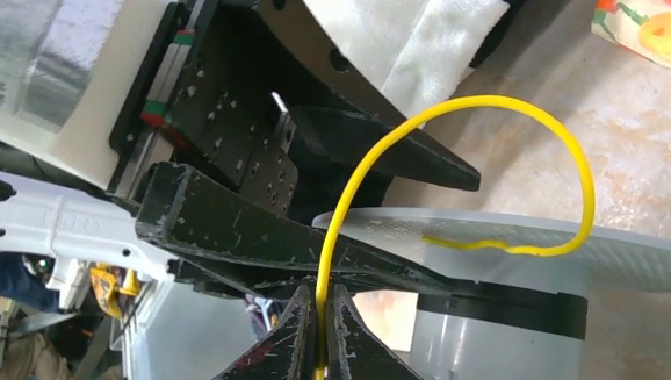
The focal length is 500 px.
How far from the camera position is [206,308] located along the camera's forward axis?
2.468ft

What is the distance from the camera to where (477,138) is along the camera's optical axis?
1.386 feet

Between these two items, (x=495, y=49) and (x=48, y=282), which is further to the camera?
(x=48, y=282)

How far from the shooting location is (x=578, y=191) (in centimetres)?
33.9

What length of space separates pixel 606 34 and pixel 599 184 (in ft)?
0.328

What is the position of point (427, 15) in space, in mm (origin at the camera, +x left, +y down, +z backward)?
(-61, -115, -340)

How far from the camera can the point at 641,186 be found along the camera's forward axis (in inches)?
12.11

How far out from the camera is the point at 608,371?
11.45 inches

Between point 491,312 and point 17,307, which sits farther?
point 17,307

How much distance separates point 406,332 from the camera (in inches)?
16.75

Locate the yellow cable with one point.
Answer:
(496, 104)

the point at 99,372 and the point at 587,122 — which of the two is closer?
the point at 587,122

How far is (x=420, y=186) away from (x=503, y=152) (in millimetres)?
86

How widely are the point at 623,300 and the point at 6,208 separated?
1.564ft

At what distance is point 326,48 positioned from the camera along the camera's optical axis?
17.5cm

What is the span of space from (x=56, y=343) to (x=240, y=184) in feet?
11.445

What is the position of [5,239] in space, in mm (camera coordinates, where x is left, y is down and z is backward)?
(283, 43, -426)

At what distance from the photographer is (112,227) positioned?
45.4 centimetres
